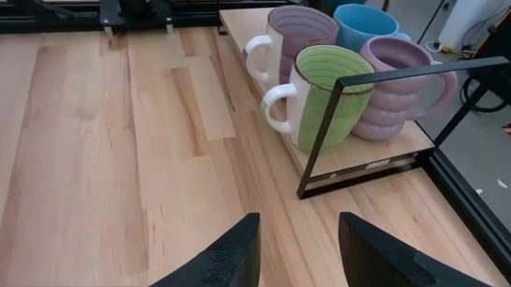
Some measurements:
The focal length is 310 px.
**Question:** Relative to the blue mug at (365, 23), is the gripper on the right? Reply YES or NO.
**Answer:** NO

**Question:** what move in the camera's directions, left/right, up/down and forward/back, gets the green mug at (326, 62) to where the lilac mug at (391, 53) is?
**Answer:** right 85 mm, up 24 mm, forward 34 mm

